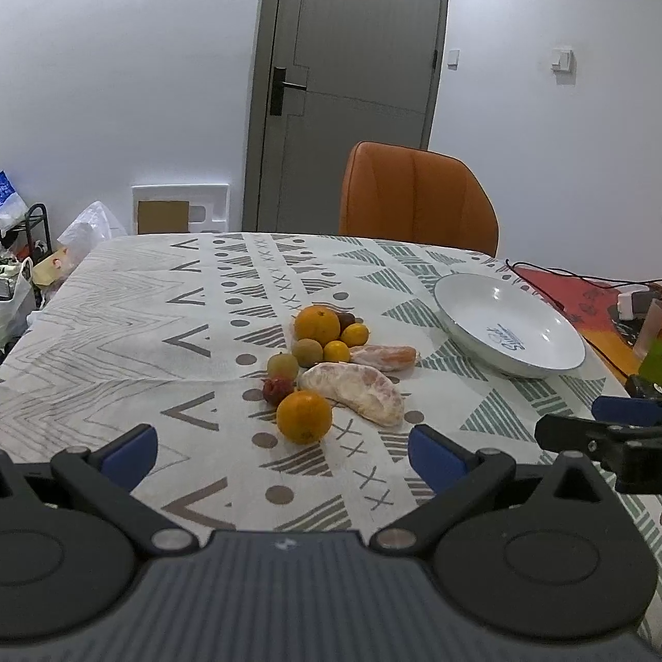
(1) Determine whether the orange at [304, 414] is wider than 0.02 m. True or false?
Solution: true
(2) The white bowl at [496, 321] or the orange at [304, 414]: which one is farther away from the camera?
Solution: white bowl
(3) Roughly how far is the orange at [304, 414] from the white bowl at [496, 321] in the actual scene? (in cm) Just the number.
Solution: 33
